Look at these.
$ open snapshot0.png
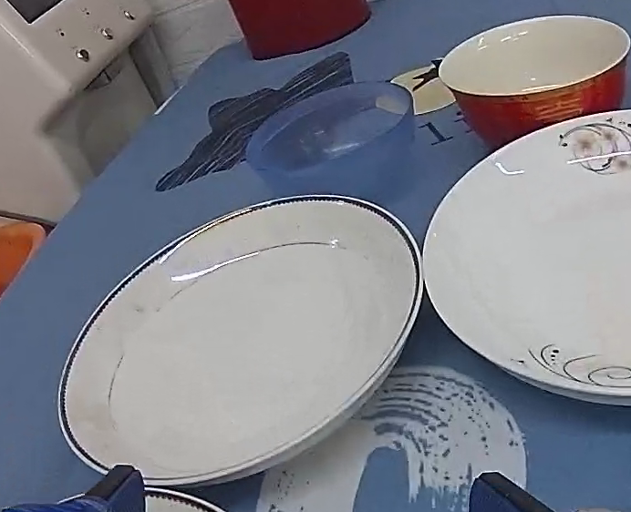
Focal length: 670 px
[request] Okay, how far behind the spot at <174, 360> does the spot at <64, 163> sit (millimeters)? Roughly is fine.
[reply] 396 mm.
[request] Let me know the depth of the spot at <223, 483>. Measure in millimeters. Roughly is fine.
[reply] 263 mm.
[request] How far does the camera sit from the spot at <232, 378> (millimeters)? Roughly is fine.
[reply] 301 mm.
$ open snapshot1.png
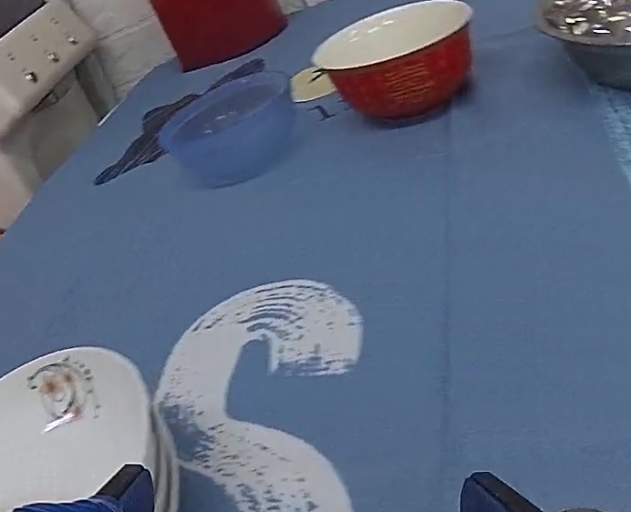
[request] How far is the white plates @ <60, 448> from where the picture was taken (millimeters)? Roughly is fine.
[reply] 254 mm.
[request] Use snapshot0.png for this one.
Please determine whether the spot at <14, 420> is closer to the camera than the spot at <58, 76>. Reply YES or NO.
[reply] YES.
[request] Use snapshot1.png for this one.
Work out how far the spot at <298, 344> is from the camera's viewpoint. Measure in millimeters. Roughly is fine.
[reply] 304 mm.
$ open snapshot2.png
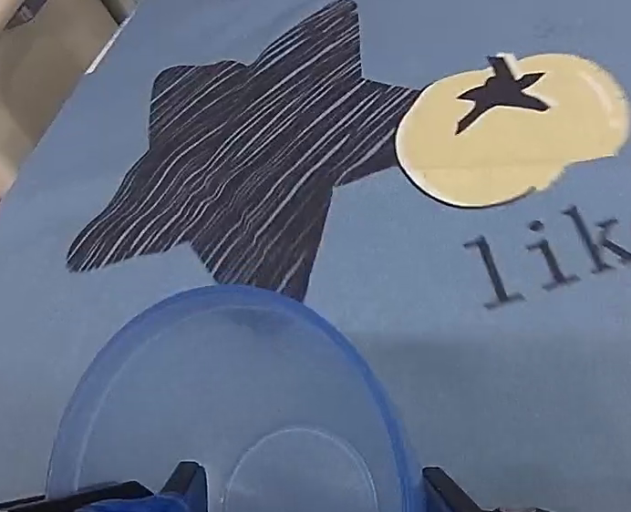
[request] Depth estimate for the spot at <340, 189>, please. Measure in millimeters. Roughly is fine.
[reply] 306 mm.
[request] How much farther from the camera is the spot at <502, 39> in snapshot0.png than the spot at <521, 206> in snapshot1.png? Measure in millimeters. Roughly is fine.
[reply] 72 mm.
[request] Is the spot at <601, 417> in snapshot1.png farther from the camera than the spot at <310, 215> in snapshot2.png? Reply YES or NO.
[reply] NO.
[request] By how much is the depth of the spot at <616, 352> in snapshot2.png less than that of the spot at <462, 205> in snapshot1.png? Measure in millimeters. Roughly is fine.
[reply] 127 mm.
